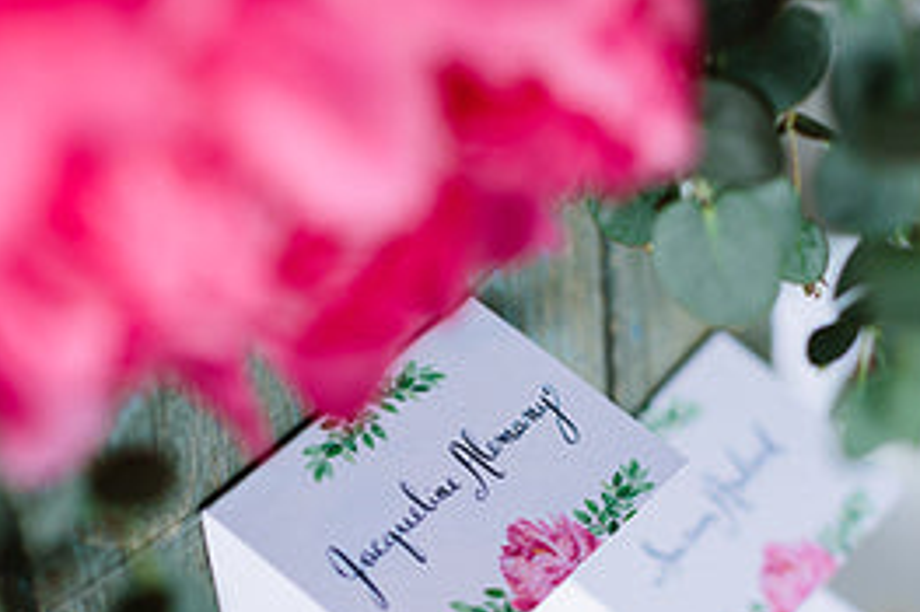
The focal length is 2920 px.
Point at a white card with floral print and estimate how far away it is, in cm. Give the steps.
Pixel: (449, 498)
Opposite edges: (218, 568), (631, 417)
Size in pixels = √((631 − 218)² + (568 − 417)²) = 440 px
Physical size ≈ 8.7 cm
Depth = focal length × physical size ÷ size in pixels = 2920 × 8.7 ÷ 440 = 57.7 cm
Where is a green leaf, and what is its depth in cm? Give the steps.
Pixel: (725, 253)
Opposite edges: (673, 295), (795, 197)
Size in pixels = √((795 − 673)² + (295 − 197)²) = 156 px
Physical size ≈ 2.6 cm
Depth = focal length × physical size ÷ size in pixels = 2920 × 2.6 ÷ 156 = 48.7 cm
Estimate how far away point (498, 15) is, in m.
0.357
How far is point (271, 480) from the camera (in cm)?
57.7
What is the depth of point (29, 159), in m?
0.351
